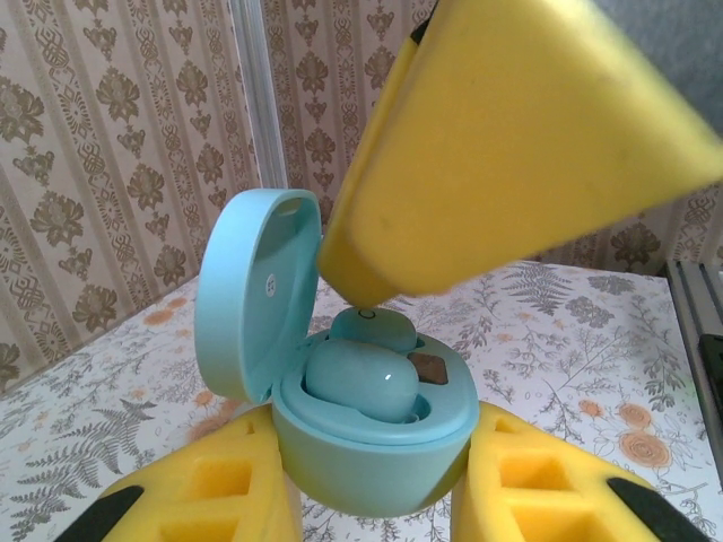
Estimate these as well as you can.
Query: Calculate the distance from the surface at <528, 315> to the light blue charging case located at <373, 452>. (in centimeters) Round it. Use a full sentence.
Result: The distance from the surface at <528, 315> to the light blue charging case located at <373, 452> is 55 centimeters.
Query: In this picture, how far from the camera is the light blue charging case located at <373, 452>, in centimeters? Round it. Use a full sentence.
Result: The range from the camera to the light blue charging case located at <373, 452> is 7 centimeters.
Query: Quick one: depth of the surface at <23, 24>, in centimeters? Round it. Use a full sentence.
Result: The z-distance from the camera to the surface at <23, 24> is 51 centimeters.
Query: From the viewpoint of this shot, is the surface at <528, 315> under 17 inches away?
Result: nope
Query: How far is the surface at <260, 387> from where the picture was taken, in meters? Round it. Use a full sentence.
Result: Along the camera's viewing axis, the surface at <260, 387> is 0.08 meters out.
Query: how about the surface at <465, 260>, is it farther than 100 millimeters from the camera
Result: nope
